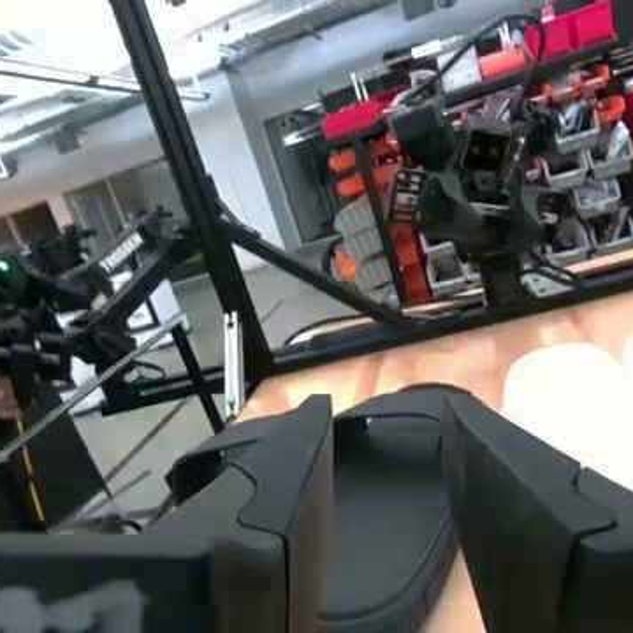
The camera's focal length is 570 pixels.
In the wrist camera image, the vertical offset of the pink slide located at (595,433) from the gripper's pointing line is 89 mm down.
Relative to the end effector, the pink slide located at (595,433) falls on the right.
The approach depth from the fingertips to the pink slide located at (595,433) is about 137 mm.
